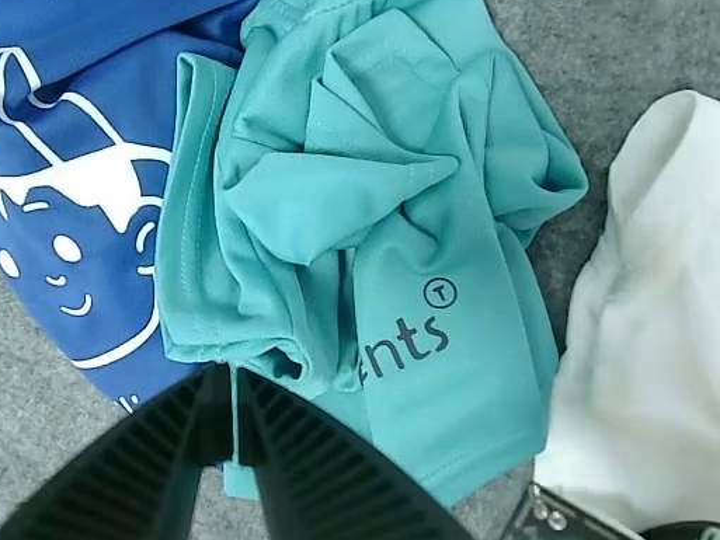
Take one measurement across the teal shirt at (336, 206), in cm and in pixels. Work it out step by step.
Physical span ≈ 14.2 cm
Endpoints: (167, 187), (536, 230)
Span in the image = sqrt((536 - 167)^2 + (230 - 187)^2) = 371 px
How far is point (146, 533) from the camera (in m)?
0.086
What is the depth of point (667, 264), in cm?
24.3
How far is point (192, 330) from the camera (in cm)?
21.5
